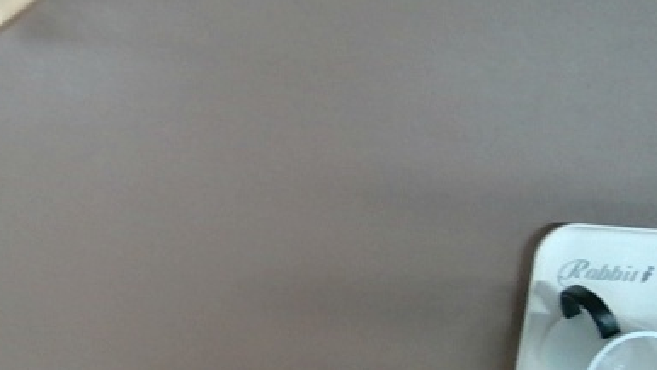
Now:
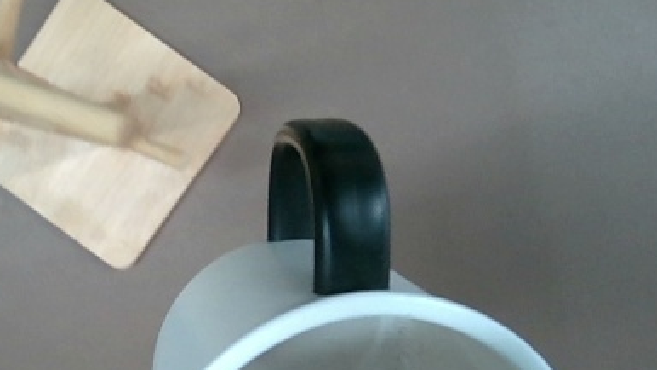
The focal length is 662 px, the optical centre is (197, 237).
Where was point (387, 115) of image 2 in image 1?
[164, 35]
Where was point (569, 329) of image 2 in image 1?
[250, 256]
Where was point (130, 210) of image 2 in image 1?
out of view
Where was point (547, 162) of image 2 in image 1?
[276, 119]
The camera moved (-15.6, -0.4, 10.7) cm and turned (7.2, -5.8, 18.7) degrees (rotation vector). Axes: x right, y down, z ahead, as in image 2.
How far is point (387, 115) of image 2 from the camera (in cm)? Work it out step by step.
Match in image 1: (164, 35)
Lens distortion: small
Without the rotation = (164, 35) rotated by (-7.2, 5.8, -18.7) degrees = (182, 132)
Shift in x = 182 - 387 = -205 px
Pixels from centre = 182 - 197 = -15 px
Depth = (focal length · move right - pixels from centre · move ahead) / shift = (662 · (-15.6) - (-15) · 10.7) / (-205) = (-10327.2 - (-160.5)) / (-205) = -10166.7 / (-205) = 49.6 cm
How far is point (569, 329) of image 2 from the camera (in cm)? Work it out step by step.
Match in image 1: (250, 256)
Lens distortion: small
Without the rotation = (250, 256) rotated by (-7.2, 5.8, -18.7) degrees = (335, 310)
Shift in x = 335 - 569 = -234 px
Pixels from centre = 335 - 197 = 138 px
Depth = (focal length · move right - pixels from centre · move ahead) / shift = (662 · (-15.6) - 138 · 10.7) / (-234) = (-10327.2 - 1476.6) / (-234) = -11803.8 / (-234) = 50.4 cm
